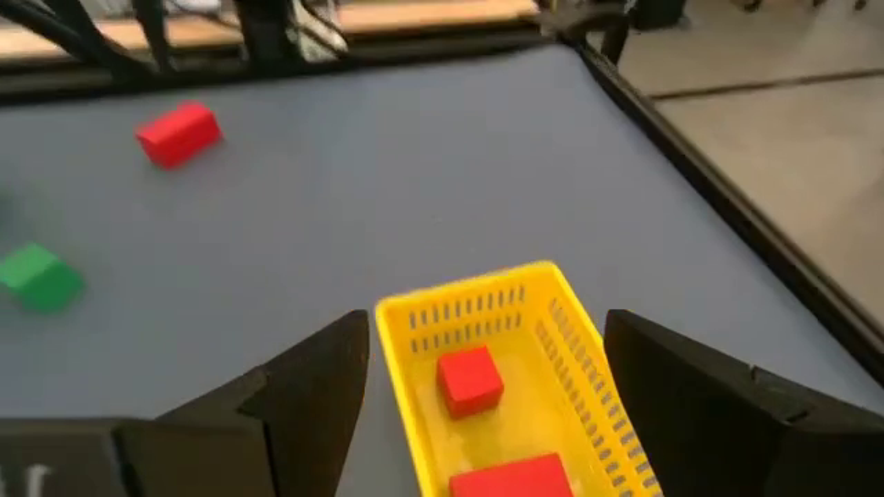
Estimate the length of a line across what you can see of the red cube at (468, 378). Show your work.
Real span ≈ 3.5 cm
Edge pixels: (459, 352), (480, 411)
Span in the image = √((480 − 459)² + (411 − 352)²) = 63 px
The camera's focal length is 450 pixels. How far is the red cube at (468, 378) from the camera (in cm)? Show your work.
Depth = focal length × real span / span in the image = 450 × 3.5 / 63 = 25.0 cm
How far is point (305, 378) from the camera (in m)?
0.069
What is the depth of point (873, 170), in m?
1.823
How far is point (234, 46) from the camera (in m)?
0.504
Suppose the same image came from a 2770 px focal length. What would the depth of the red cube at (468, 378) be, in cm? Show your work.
Depth = focal length × real span / span in the image = 2770 × 3.5 / 63 = 153.9 cm
